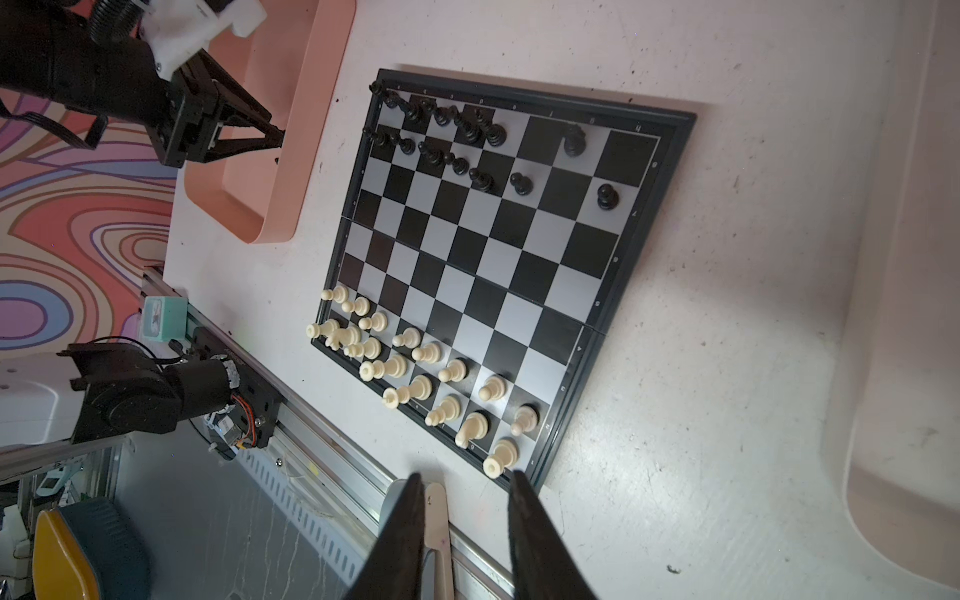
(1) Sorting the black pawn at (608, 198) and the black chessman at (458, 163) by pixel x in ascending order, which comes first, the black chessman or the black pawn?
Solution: The black chessman
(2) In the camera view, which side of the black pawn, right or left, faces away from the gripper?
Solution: Right
